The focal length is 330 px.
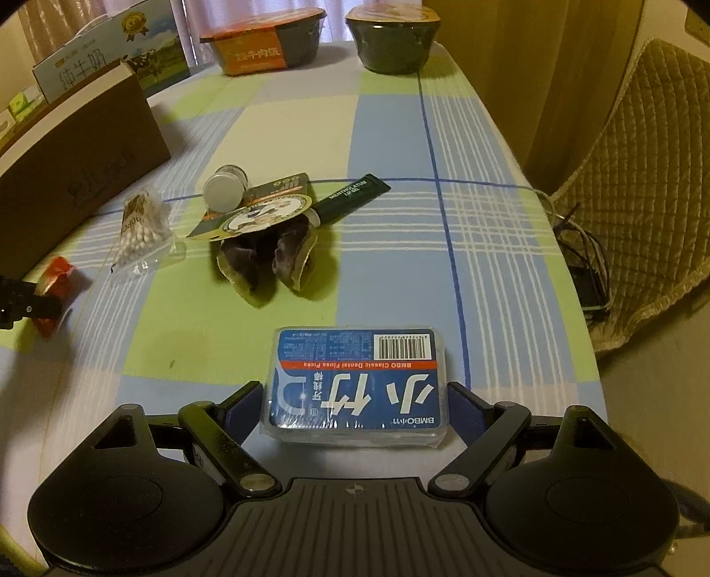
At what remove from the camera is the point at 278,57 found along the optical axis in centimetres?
39.3

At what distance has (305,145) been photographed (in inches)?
11.72

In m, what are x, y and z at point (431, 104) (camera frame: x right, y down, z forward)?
(0.092, -0.239, 0.332)

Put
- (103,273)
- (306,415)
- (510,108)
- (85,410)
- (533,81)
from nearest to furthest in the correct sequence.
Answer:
(306,415) < (85,410) < (103,273) < (533,81) < (510,108)

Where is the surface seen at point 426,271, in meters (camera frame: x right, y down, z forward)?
(0.048, -0.024, 0.217)

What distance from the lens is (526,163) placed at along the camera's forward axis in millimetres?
726

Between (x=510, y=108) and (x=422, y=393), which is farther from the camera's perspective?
(x=510, y=108)

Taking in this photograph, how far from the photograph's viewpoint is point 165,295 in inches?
8.61

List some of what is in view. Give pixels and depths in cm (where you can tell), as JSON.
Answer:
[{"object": "blue dental floss box", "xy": [357, 381], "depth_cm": 13.0}, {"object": "dark lip-gel tube", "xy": [355, 197], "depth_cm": 25.0}, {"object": "quilted chair", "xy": [643, 177]}]

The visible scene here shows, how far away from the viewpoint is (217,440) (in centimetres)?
7.2

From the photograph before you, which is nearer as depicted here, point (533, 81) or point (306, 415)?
point (306, 415)

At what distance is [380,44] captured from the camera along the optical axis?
331 mm

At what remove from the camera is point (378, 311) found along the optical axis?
20.3 cm

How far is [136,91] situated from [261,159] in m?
0.161

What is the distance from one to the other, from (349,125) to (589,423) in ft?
1.096

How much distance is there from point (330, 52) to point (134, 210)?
0.444 metres

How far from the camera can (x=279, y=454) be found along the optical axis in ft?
0.531

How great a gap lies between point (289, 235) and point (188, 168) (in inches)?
7.95
